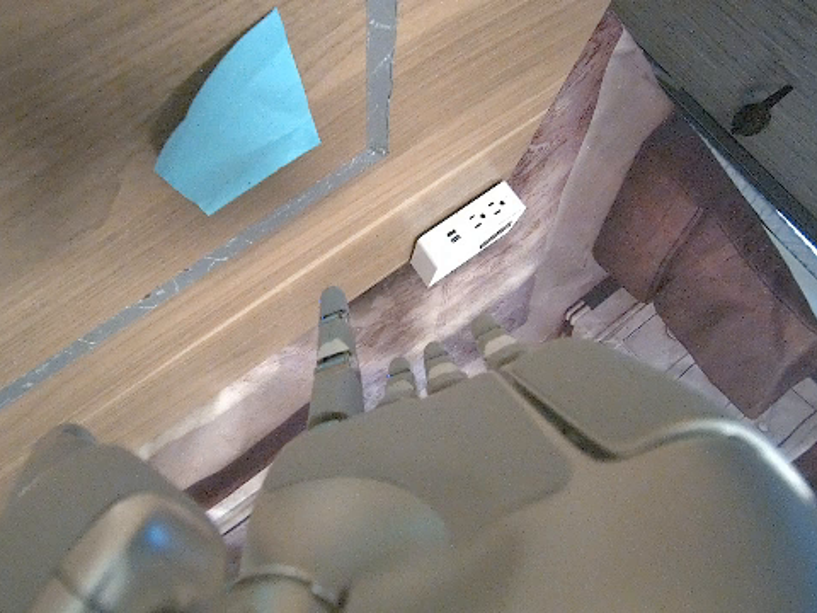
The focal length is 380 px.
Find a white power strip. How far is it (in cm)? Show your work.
Position in the image: (470, 230)
Endpoints: (453, 215), (479, 251)
Apparent span = √((479 - 453)² + (251 - 215)²) = 44 px
Actual span ≈ 5.8 cm
Distance = focal length · actual span / apparent span = 380 · 5.8 / 44 = 50.1 cm
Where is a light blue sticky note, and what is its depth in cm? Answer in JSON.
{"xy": [237, 131], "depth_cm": 18.2}
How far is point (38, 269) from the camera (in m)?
0.181
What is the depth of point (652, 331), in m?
0.505
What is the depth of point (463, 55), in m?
0.243
